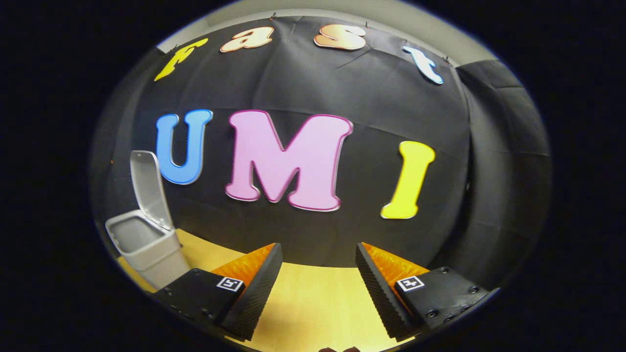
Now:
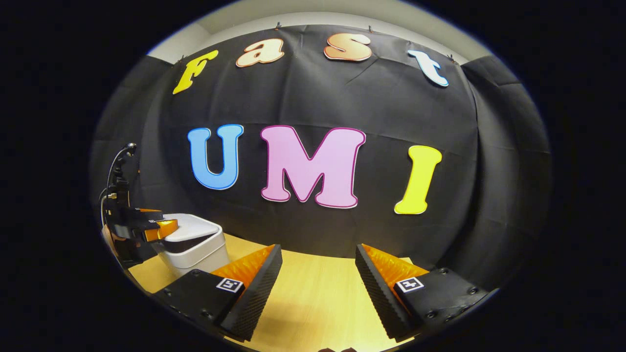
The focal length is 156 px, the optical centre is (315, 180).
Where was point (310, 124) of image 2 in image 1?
[288, 110]
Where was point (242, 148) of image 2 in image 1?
[208, 136]
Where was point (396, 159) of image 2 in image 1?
[385, 155]
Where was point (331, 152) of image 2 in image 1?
[310, 143]
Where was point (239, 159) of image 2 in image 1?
[204, 149]
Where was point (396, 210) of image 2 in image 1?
[383, 214]
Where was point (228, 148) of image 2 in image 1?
[194, 136]
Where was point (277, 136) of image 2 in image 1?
[247, 122]
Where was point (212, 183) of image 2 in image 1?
[174, 176]
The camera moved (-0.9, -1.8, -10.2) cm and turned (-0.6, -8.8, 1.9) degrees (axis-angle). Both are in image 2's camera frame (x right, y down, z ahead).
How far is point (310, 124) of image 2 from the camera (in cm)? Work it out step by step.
In image 1: (288, 110)
Lens distortion: too large to triangulate
Depth by eye ≈ 56.0 cm
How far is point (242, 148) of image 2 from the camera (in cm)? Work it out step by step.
In image 1: (208, 136)
Lens distortion: too large to triangulate
Depth by eye ≈ 61.5 cm
